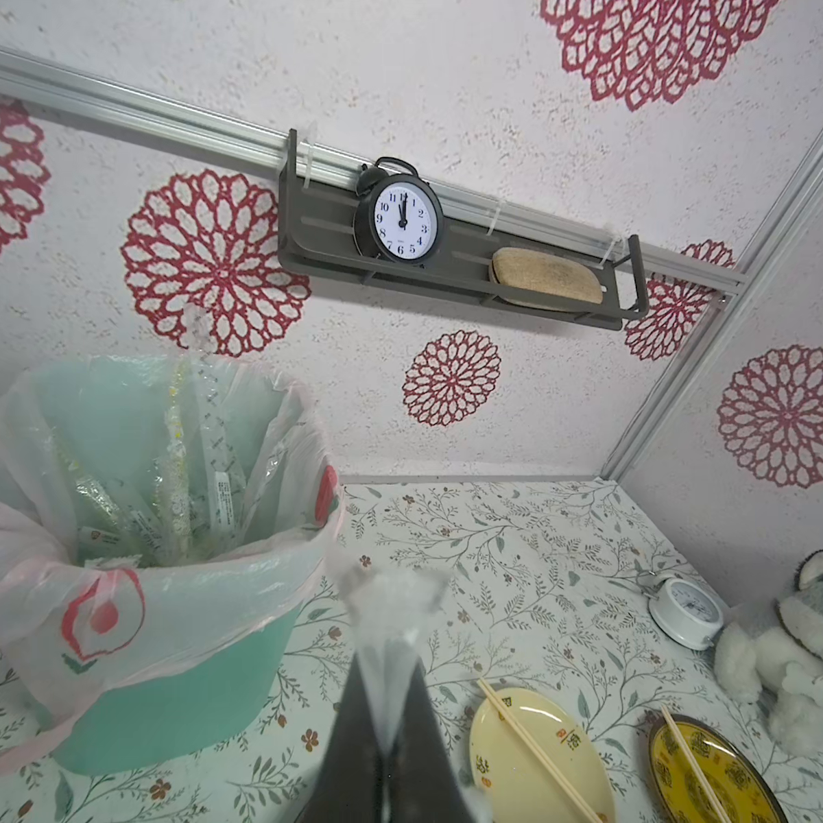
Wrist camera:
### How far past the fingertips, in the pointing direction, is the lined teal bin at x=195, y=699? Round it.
15 centimetres

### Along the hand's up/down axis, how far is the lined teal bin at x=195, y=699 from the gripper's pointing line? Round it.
Down: 24 centimetres

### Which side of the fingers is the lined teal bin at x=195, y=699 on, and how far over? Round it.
Left: 15 centimetres

